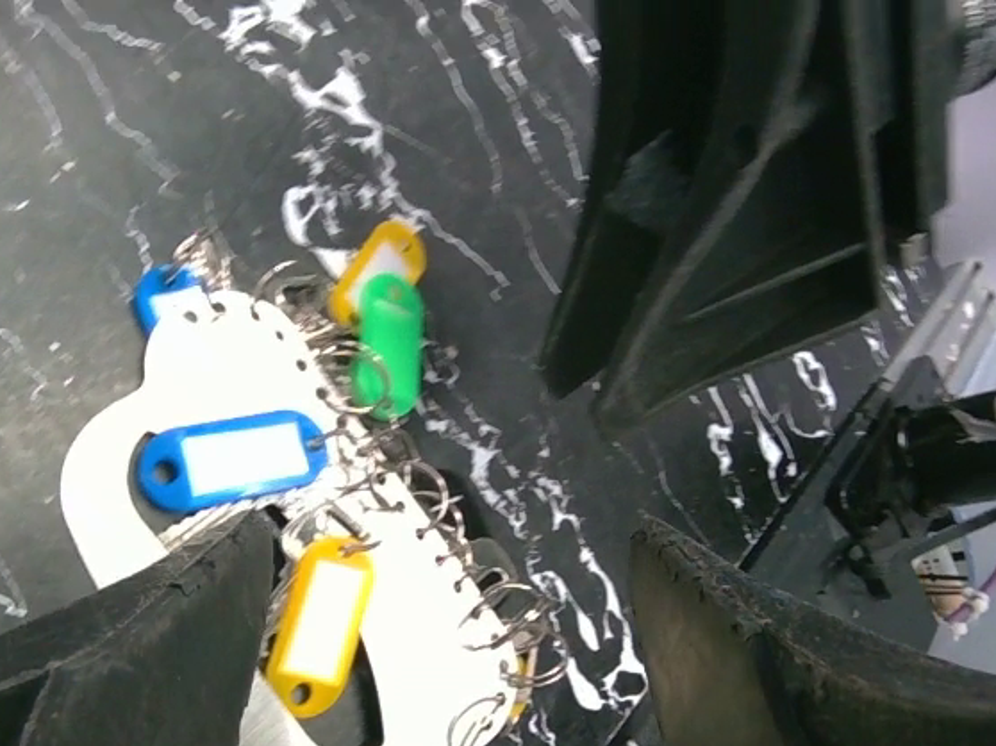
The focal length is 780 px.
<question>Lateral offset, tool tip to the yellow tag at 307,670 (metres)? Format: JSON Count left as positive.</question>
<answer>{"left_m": 0.037}</answer>
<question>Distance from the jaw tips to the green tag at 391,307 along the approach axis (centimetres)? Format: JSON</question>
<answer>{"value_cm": 10.8}</answer>
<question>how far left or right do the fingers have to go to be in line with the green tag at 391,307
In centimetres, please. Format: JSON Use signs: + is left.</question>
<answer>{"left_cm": 1.9}</answer>
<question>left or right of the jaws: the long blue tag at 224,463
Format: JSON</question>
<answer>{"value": "left"}</answer>
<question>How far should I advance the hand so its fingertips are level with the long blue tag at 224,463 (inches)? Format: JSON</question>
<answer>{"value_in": 1.5}</answer>
